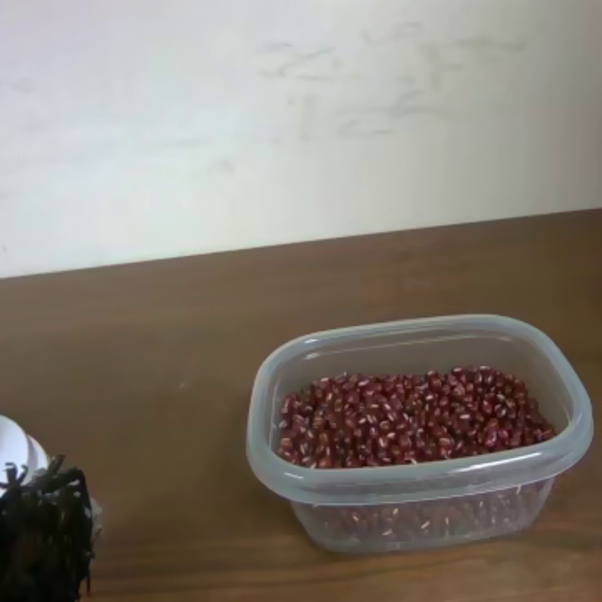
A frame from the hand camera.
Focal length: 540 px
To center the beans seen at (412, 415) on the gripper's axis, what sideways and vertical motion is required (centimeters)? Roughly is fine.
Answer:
right 3cm; down 11cm
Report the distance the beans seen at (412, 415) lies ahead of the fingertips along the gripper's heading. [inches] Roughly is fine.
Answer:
7in
